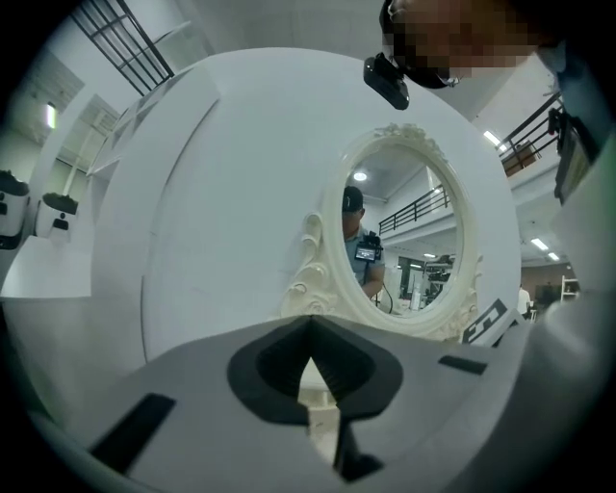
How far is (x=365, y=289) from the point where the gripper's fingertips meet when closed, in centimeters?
25.4

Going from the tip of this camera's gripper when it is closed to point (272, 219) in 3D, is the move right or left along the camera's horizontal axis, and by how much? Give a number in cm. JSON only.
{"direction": "left", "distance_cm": 11.4}

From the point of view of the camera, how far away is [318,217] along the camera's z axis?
1.113 ft

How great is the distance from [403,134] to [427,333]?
62.0 cm

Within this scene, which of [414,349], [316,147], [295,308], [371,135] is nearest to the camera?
[414,349]

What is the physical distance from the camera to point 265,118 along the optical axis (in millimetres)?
481

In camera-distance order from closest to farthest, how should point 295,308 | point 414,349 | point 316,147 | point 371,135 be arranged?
point 414,349
point 295,308
point 371,135
point 316,147

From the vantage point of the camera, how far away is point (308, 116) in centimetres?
46.3

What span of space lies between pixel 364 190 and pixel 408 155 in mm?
249

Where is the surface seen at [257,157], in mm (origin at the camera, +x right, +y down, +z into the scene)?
(-182, -309, 453)

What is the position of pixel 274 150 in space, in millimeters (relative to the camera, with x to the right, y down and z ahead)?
(-120, -331, 452)

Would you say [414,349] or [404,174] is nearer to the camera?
[414,349]

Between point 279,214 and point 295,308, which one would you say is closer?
point 295,308

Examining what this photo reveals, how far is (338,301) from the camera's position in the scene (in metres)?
0.323

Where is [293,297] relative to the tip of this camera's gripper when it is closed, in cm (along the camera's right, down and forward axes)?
(-4.5, 7.0, 21.6)

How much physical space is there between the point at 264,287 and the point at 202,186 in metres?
0.444

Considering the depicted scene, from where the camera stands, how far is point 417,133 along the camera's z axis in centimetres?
35.7

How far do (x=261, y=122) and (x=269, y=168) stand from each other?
260 millimetres

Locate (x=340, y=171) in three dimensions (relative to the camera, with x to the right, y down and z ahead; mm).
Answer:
(85, -197, 363)

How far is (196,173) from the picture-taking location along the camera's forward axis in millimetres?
468

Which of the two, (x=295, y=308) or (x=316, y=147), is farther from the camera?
(x=316, y=147)

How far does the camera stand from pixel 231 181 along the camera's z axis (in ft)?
1.463

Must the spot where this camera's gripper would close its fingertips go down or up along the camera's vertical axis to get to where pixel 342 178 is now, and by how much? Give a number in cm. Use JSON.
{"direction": "up", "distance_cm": 22.8}

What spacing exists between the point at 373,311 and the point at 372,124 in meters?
0.639

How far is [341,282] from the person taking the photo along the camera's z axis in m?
0.318

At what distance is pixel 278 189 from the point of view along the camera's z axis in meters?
0.429

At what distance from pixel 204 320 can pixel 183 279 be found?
0.160m
